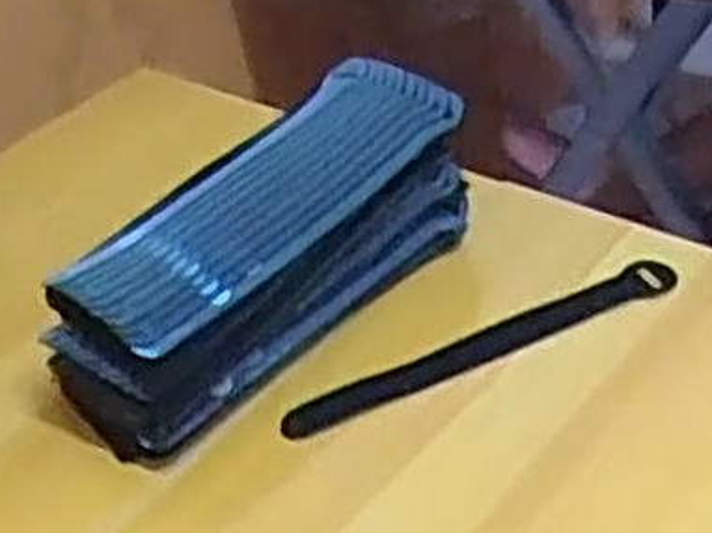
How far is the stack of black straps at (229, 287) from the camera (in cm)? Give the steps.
Edges: (66, 400), (462, 100)
Physical size ≈ 23.1 cm
Size in pixels = √((462 − 66)² + (400 − 100)²) = 497 px
Focal length ≈ 1290 px
Distance = focal length × physical size ÷ size in pixels = 1290 × 23.1 ÷ 497 = 60.0 cm
